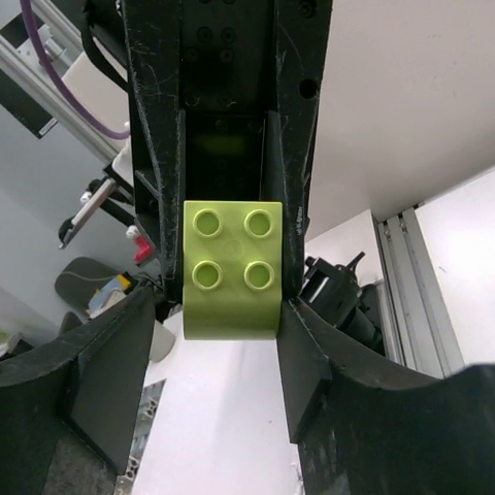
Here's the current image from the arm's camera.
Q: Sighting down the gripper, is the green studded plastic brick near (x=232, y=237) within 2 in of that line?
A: Yep.
